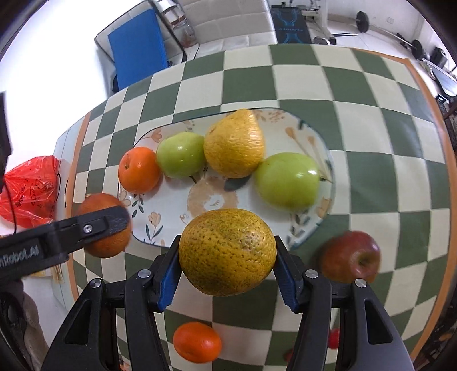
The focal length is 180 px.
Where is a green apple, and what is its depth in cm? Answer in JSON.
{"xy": [286, 179], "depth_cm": 13.5}
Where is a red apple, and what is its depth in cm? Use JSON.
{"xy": [350, 256], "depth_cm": 11.5}
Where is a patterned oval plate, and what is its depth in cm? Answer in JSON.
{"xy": [160, 213], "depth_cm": 22.0}
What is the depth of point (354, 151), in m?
0.168
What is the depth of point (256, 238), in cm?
8.2
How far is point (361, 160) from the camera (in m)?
0.164
